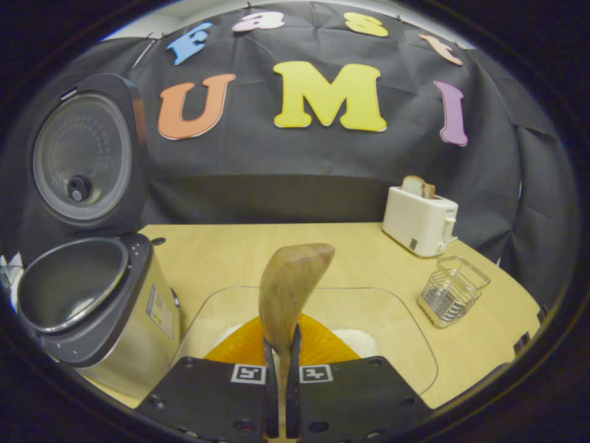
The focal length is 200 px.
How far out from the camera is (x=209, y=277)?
0.361m

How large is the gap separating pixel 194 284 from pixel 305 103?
0.646 meters

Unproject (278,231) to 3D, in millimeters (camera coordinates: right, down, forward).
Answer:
(-49, 32, 614)

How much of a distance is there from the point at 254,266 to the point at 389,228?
0.435 metres

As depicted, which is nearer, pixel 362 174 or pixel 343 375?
pixel 343 375

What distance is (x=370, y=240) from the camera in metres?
0.560

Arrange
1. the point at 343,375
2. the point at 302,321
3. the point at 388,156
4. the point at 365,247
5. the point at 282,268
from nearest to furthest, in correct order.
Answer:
the point at 343,375 → the point at 282,268 → the point at 302,321 → the point at 365,247 → the point at 388,156

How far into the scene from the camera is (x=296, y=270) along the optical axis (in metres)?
0.093

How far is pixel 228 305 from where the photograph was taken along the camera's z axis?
11.30 inches

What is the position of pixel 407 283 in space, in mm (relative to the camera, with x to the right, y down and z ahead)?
(234, 136, 350)

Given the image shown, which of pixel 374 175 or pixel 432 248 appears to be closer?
pixel 432 248

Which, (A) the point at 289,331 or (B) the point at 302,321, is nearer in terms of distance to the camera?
(A) the point at 289,331

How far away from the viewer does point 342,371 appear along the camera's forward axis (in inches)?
2.38

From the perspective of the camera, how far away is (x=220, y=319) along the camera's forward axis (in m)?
0.254

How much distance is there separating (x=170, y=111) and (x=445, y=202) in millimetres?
970

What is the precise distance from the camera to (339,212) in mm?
682

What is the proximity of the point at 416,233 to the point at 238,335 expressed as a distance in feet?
1.682

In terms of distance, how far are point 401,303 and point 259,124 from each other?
663 mm

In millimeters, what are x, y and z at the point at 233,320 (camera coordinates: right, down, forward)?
(-89, 162, 254)

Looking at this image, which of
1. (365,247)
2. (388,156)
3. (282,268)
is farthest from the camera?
(388,156)

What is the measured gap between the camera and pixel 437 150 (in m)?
0.540

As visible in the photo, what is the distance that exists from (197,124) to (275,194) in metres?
0.406

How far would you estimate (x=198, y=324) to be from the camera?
0.768 feet
